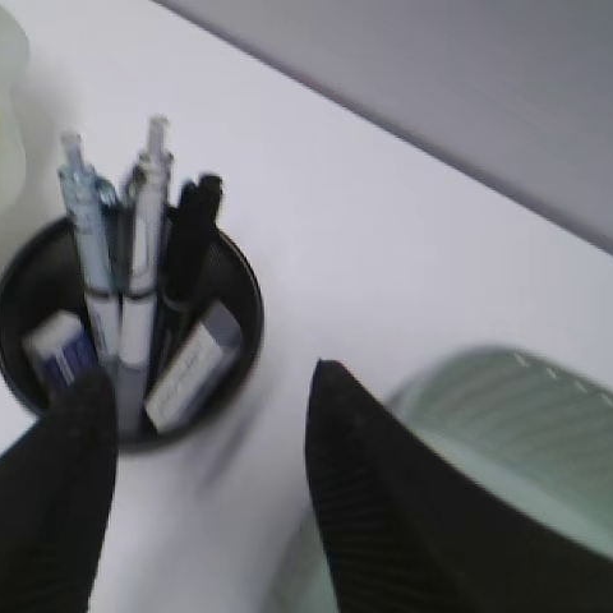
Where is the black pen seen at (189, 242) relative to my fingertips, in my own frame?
0.7 centimeters left / 0.2 centimeters up / 8.8 centimeters forward
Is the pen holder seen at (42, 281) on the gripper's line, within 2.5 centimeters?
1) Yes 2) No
2) No
